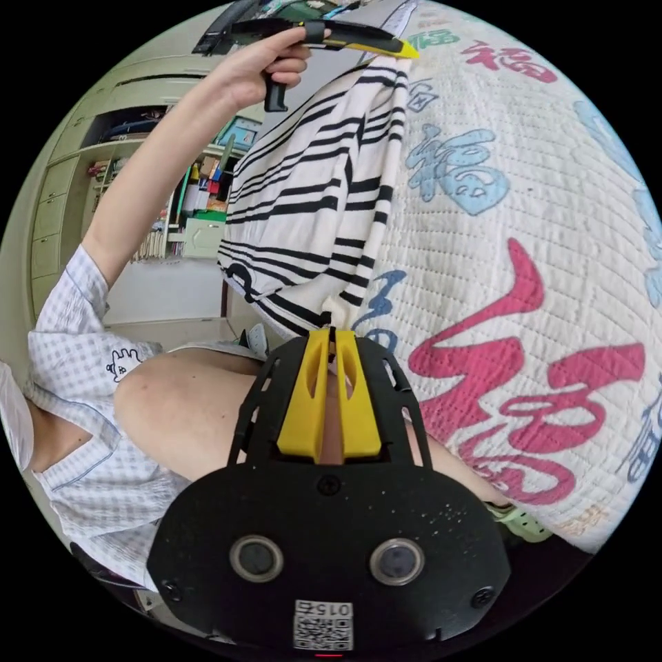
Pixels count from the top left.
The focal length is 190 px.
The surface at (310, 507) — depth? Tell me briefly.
Around 4.0 cm.

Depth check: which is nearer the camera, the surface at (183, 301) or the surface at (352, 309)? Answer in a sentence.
The nearer one is the surface at (352, 309).

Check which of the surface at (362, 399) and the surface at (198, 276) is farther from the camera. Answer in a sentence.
That's the surface at (198, 276).

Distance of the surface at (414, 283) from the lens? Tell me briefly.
15.5 cm from the camera.

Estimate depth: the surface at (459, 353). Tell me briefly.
Close to 13.1 cm.

